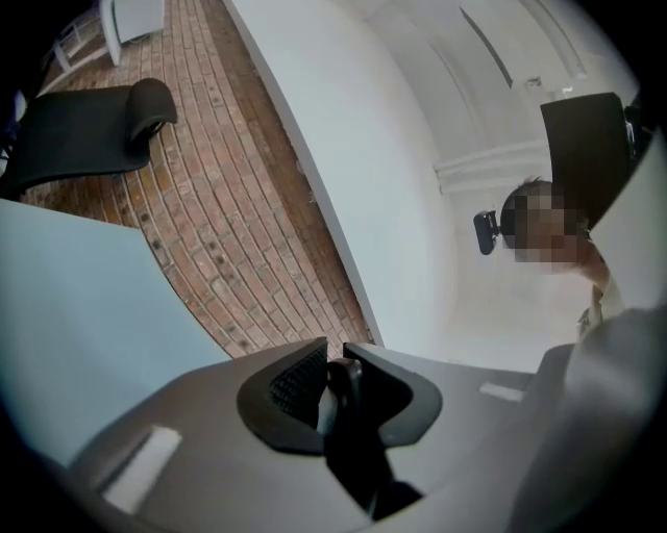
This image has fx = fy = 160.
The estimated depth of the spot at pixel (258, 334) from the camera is 628 mm.
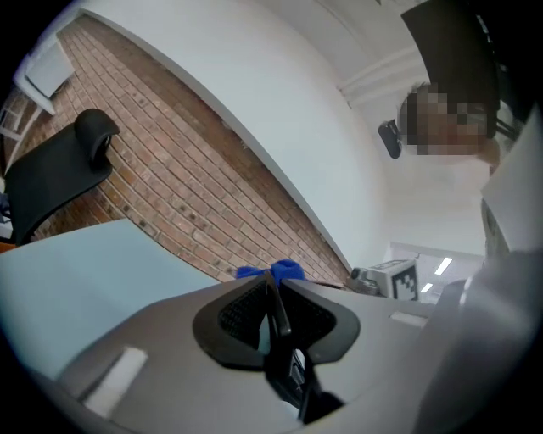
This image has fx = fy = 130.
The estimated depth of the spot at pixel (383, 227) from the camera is 1663 mm.
